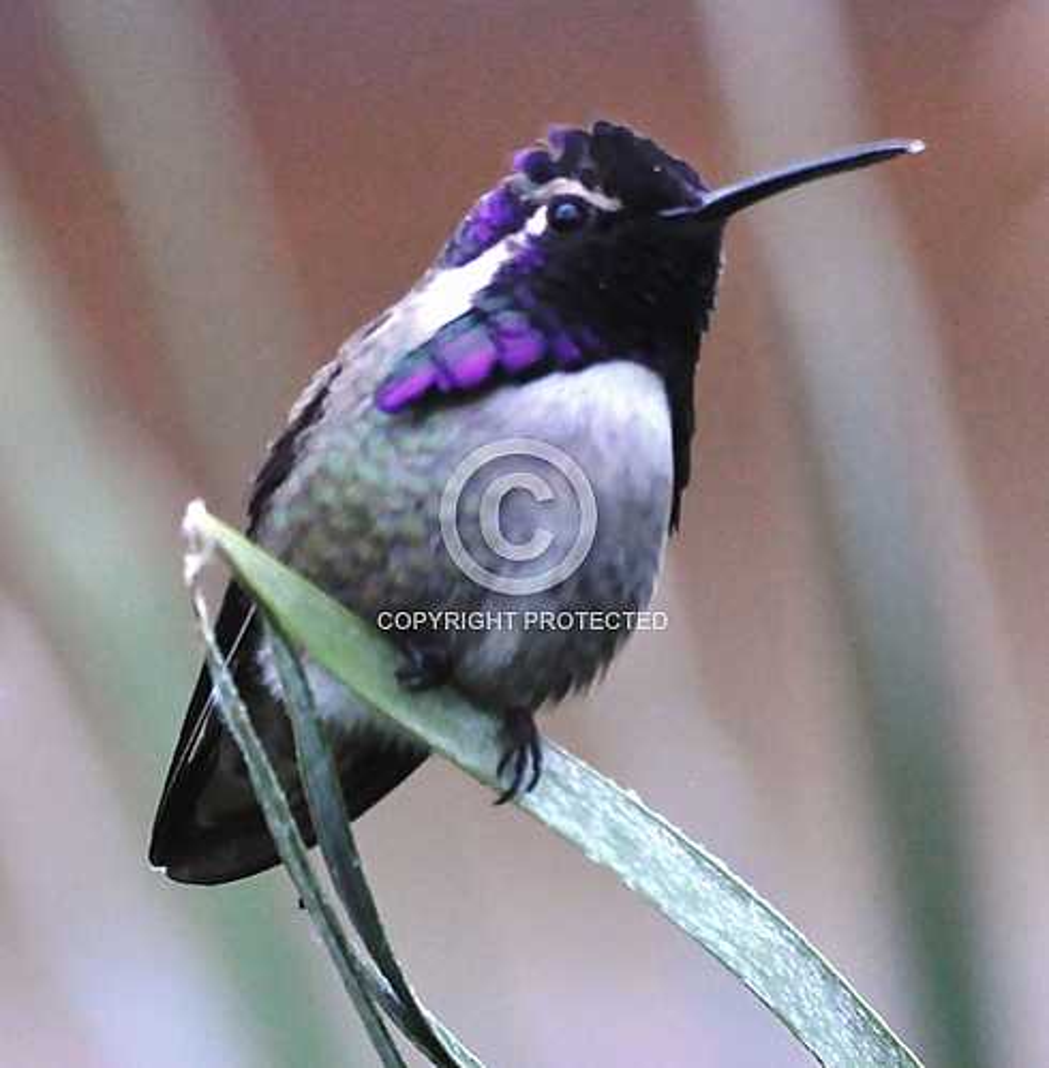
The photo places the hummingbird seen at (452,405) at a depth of 20.9 cm.
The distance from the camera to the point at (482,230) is 22.3 cm.
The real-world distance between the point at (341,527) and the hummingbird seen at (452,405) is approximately 1.4 cm.
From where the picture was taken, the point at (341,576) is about 21.2 cm away.
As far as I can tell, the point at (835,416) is 22.3 cm from the camera.
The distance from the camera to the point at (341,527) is 21.4 cm.
